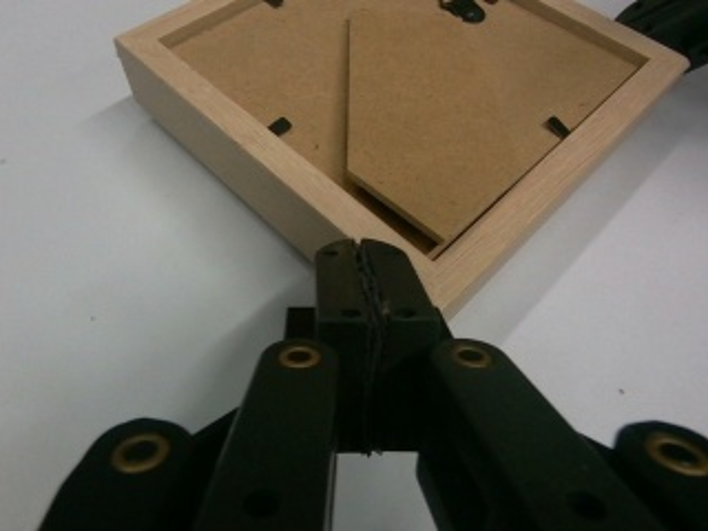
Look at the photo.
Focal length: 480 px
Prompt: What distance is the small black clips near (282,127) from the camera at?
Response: 12.6 cm

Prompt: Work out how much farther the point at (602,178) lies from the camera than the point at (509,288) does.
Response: 2.5 cm

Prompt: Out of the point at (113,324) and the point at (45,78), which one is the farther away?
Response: the point at (45,78)

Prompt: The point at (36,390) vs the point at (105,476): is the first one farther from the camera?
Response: yes

